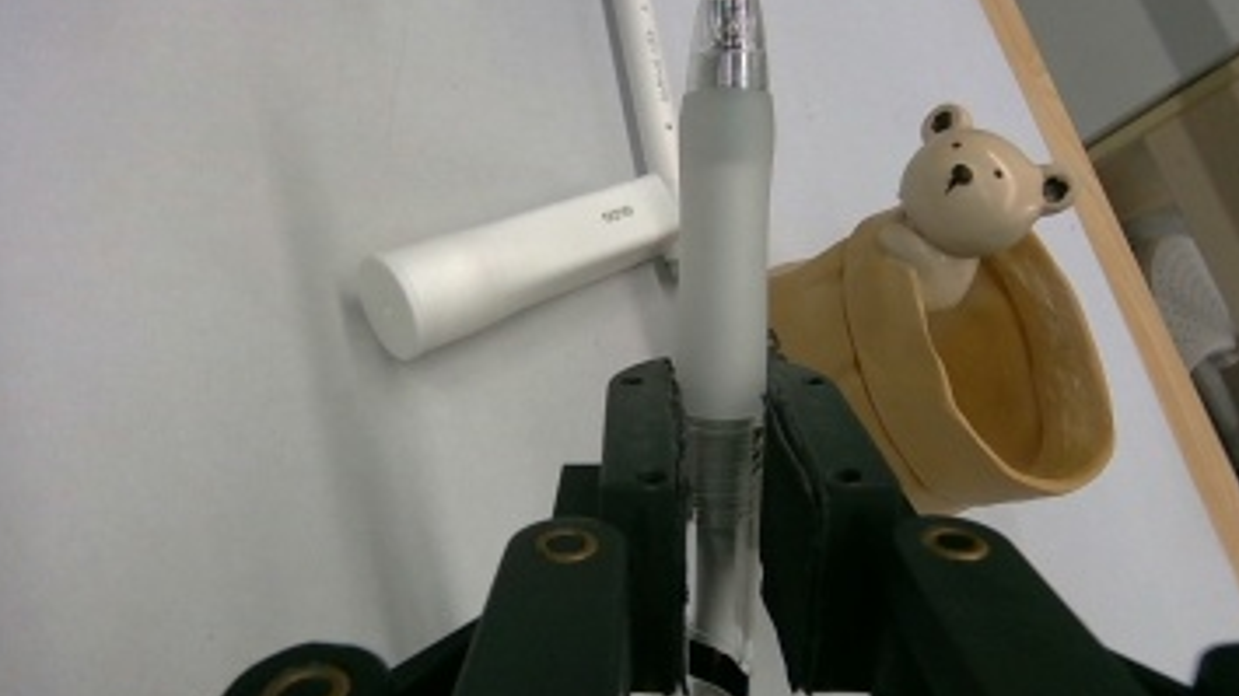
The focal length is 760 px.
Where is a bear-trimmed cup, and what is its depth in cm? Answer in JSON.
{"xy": [974, 348], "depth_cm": 21.1}
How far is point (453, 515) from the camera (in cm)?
17.3
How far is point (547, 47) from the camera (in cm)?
24.0
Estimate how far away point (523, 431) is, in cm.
18.9
